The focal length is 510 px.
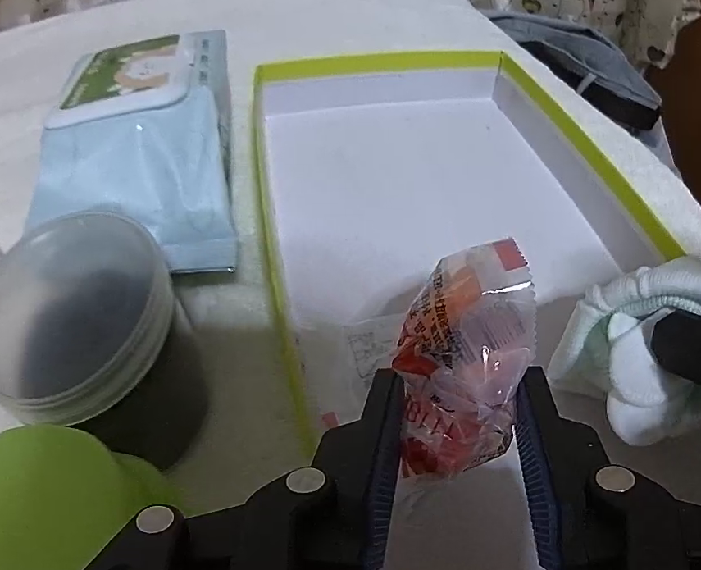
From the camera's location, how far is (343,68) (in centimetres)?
26.7

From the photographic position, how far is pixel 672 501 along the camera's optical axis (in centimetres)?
6.2

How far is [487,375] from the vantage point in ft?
0.332

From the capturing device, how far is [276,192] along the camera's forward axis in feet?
0.779

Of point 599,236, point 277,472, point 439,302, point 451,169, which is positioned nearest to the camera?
point 439,302

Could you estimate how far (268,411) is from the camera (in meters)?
0.171

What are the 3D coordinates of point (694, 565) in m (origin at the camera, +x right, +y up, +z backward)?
(0.048, -0.044, -0.055)

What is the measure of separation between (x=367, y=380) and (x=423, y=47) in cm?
28.4

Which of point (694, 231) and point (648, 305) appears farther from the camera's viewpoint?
point (694, 231)

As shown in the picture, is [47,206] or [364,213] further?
[364,213]

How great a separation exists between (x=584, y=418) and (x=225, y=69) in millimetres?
218

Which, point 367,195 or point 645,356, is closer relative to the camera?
point 645,356

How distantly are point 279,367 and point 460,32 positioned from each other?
33.1cm

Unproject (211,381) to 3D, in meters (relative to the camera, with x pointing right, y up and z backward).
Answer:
(-0.051, -0.035, -0.177)

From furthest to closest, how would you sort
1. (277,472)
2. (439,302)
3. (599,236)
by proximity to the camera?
(599,236)
(277,472)
(439,302)

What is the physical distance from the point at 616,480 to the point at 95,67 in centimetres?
24.9

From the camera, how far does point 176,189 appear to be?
0.569 feet

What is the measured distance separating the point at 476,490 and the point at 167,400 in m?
0.099

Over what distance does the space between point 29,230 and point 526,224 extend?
21.4cm

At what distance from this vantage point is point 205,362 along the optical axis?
0.182 m

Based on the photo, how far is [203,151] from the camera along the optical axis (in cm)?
17.7

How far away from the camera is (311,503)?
0.076 metres

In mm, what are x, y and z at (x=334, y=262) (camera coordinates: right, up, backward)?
(-7, 9, -211)
